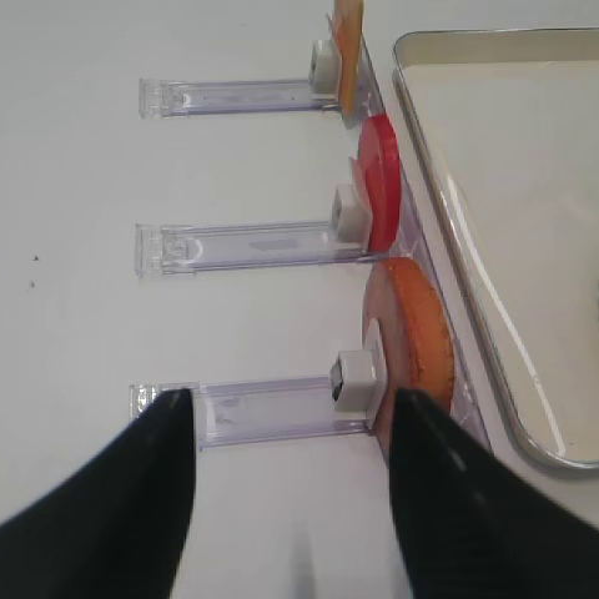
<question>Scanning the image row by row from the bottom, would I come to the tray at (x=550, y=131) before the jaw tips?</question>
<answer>No.</answer>
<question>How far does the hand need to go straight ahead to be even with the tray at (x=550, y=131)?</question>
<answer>0.37 meters.</answer>
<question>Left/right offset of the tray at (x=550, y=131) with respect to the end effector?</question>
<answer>Right by 0.20 meters.</answer>
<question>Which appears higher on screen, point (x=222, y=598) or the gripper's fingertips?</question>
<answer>The gripper's fingertips.</answer>
